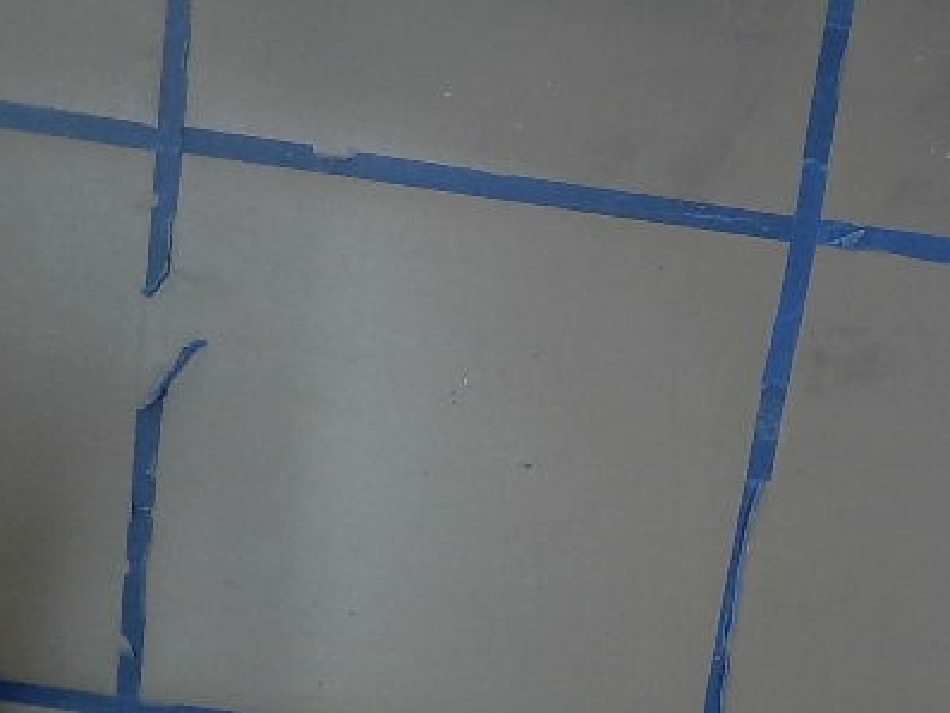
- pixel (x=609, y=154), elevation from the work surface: 0.00m
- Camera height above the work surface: 0.43m
